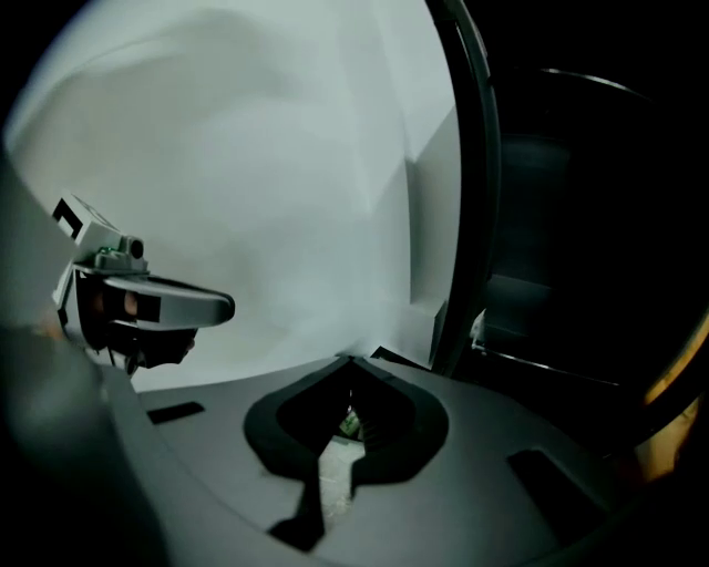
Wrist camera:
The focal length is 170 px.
[request] Work out how far pixel (269, 250) is from the camera's viewpoint.
Options: 3.6 inches | 5.6 inches | 13.5 inches | 8.7 inches
[reply] 13.5 inches
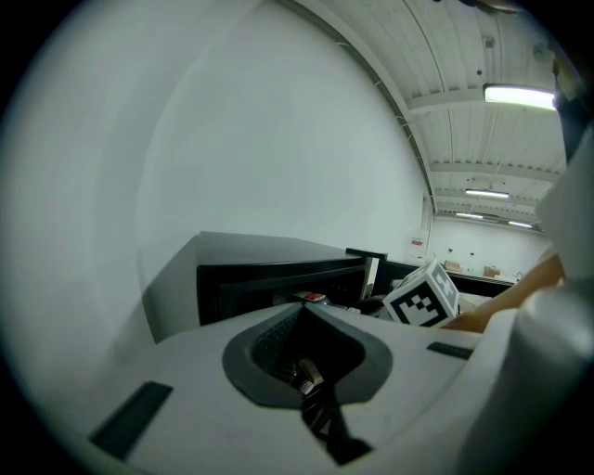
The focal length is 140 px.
[request] Work out how far pixel (178, 261) is from the camera's viewpoint.
Options: 14.0 inches | 20.8 inches
[reply] 14.0 inches
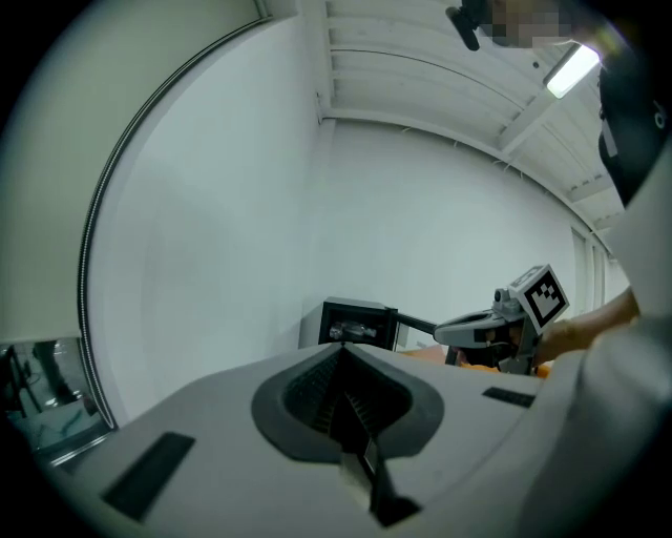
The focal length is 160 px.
[request] Work out how far pixel (381, 240) is from the camera's viewpoint.
Options: 46.8 inches | 23.9 inches
[reply] 46.8 inches
